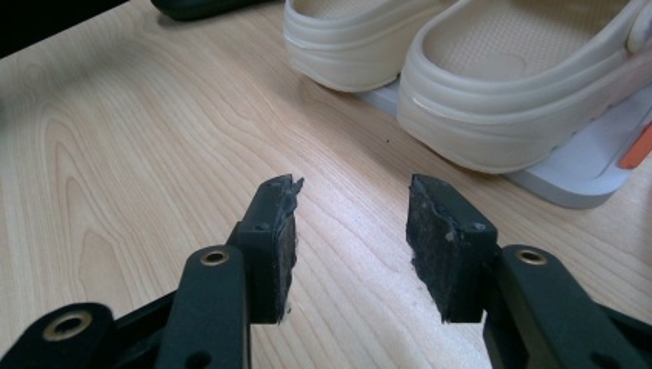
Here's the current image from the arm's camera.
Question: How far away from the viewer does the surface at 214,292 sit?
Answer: It's roughly 0.062 meters from the lens.

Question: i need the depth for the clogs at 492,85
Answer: About 0.138 meters.

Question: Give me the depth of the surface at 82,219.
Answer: Maybe 0.221 meters.

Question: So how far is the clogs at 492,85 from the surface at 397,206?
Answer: About 0.078 meters apart.

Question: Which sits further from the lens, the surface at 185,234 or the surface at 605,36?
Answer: The surface at 185,234 is deeper.

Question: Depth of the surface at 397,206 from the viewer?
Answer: The camera is 0.187 meters from the surface at 397,206.

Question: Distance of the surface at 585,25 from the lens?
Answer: 0.189 meters or so.

